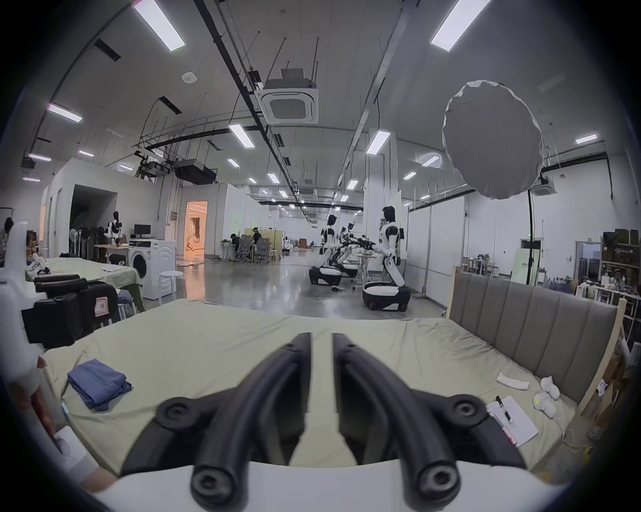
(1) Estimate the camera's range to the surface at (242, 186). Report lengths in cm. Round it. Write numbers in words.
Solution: Eight hundred thirty-seven centimetres
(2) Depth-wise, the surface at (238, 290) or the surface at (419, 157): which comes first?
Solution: The surface at (238, 290)
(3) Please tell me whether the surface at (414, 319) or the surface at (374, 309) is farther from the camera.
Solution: The surface at (374, 309)
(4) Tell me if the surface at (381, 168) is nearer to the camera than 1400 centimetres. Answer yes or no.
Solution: Yes
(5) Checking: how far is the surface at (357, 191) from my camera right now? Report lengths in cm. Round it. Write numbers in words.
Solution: Eight hundred eleven centimetres
